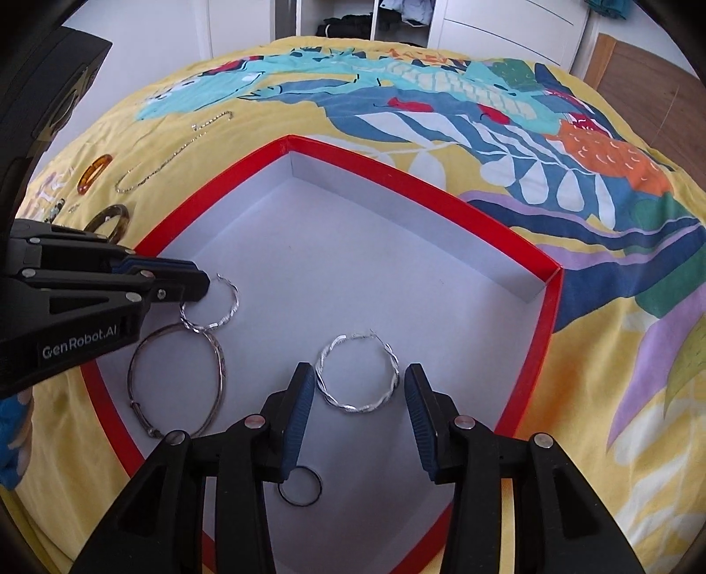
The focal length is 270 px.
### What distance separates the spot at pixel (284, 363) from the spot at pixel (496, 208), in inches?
Straight line: 7.0 in.

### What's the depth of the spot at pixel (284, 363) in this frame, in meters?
0.127 m from the camera.

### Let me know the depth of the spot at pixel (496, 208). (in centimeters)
17.6 cm, roughly.

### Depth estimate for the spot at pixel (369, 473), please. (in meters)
It's about 0.104 m away.

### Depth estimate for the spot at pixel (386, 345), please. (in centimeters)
Around 13.3 cm.

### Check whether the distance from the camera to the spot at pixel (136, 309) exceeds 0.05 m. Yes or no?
yes

